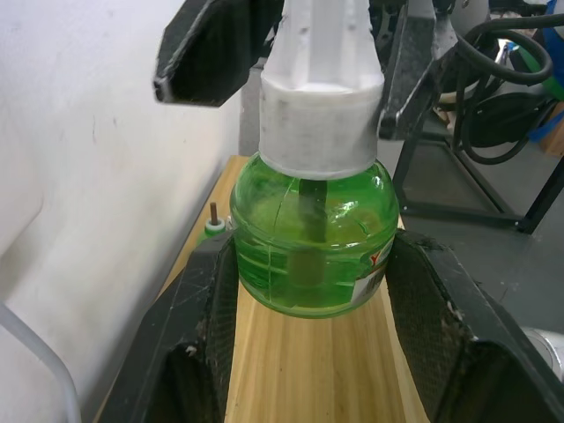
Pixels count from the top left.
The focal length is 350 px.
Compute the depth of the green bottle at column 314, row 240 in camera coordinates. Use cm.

Roughly 7.6 centimetres from the viewpoint.

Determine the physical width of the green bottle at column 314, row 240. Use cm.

Just about 3.8 centimetres.

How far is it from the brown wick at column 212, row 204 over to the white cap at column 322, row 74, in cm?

They're about 33.0 centimetres apart.

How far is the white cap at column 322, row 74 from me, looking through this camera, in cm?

The camera is 6.1 centimetres from the white cap at column 322, row 74.

